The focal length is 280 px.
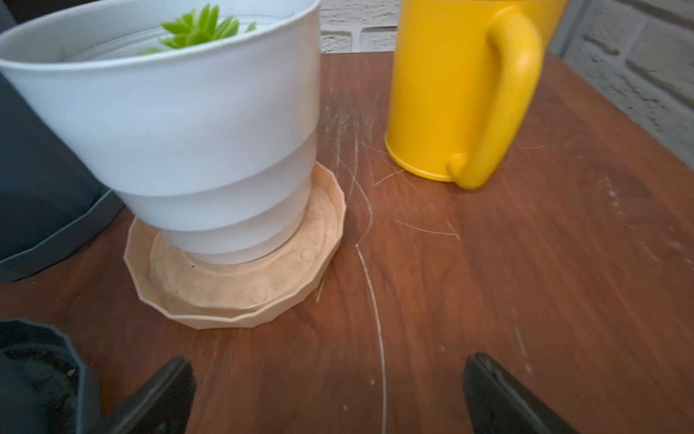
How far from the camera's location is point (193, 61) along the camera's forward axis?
79mm

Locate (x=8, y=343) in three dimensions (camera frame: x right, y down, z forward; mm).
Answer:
(-171, 60, 133)

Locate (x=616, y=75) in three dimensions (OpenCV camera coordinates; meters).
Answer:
(0.320, -0.157, 0.354)

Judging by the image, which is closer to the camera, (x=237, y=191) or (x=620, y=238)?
(x=237, y=191)

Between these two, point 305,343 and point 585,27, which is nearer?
point 305,343

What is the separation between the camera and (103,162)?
9.5cm

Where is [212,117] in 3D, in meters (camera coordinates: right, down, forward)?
(-0.045, -0.031, 0.091)

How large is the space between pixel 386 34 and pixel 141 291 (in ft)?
1.394

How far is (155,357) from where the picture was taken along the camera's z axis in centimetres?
13.9

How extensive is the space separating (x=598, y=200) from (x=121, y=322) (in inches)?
12.02

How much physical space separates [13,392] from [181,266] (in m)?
0.079

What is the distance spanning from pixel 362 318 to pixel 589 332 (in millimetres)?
109

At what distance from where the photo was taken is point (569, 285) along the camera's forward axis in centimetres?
16.1

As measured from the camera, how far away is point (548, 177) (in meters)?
0.213

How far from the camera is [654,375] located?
0.133m

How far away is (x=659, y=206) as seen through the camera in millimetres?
197

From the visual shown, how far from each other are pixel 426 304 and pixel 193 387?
0.113 meters

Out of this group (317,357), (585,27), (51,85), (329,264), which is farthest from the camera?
(585,27)

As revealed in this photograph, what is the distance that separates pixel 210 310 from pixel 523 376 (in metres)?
0.156

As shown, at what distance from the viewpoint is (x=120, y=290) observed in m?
0.163

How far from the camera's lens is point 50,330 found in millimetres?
128

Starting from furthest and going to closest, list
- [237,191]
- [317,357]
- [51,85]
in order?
[317,357] > [237,191] > [51,85]

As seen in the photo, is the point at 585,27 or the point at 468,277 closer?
the point at 468,277
